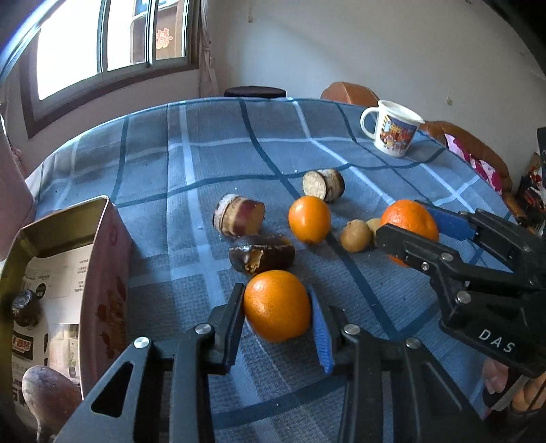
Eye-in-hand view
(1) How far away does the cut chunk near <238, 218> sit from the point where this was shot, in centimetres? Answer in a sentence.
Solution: In camera coordinates, the cut chunk near <238, 218> has a depth of 15.0 cm.
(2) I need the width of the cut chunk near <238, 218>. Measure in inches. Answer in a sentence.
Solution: A grasp on the cut chunk near <238, 218> requires a jaw opening of about 1.5 in.
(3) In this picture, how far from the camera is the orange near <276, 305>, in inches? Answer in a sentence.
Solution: From the lens, the orange near <276, 305> is about 3.8 in away.
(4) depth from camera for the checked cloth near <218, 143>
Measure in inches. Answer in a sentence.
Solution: Seen from the camera, the checked cloth near <218, 143> lies at a depth of 11.0 in.
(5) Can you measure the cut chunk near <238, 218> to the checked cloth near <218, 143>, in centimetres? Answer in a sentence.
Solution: The Euclidean distance from the cut chunk near <238, 218> to the checked cloth near <218, 143> measures 18.6 cm.
